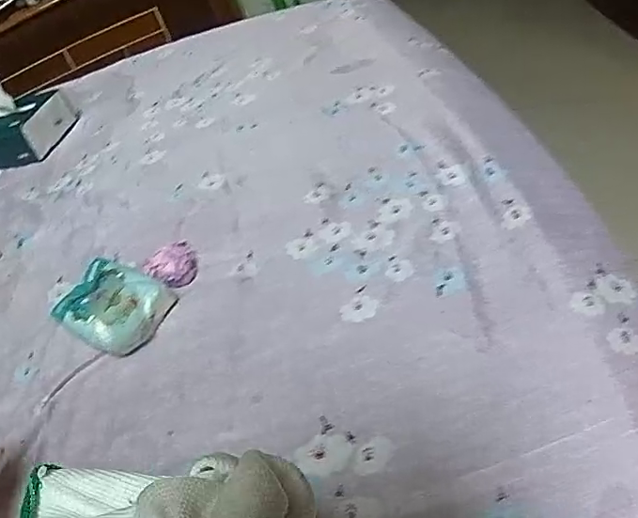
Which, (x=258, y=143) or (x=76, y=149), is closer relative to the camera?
(x=258, y=143)

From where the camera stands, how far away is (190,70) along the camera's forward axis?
0.663m

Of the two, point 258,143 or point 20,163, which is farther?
point 20,163

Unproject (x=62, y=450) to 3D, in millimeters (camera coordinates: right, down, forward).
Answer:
(-142, 103, 285)

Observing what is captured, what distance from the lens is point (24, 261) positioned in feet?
1.447

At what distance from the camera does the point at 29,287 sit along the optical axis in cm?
41.2

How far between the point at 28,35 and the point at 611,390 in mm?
1176

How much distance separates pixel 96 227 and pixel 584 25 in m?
2.714

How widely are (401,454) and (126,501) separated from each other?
139mm

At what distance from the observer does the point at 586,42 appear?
2.275 metres

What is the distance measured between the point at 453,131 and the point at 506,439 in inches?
10.29

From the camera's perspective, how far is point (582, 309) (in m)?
0.278

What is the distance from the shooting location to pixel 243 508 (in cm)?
11.0

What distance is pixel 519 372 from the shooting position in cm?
26.3

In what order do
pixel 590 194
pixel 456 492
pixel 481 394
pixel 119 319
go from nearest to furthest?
pixel 456 492 < pixel 481 394 < pixel 119 319 < pixel 590 194

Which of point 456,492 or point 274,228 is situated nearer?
point 456,492

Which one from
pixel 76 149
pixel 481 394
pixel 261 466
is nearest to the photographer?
pixel 261 466

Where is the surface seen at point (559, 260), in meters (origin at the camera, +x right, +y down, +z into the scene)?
(0.135, -0.006, 0.307)

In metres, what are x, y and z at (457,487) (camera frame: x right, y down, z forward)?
(0.061, 0.093, 0.227)

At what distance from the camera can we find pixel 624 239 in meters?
1.377

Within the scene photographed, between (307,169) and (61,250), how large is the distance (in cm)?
20.6

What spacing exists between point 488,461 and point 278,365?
0.396 feet

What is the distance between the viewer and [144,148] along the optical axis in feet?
1.759
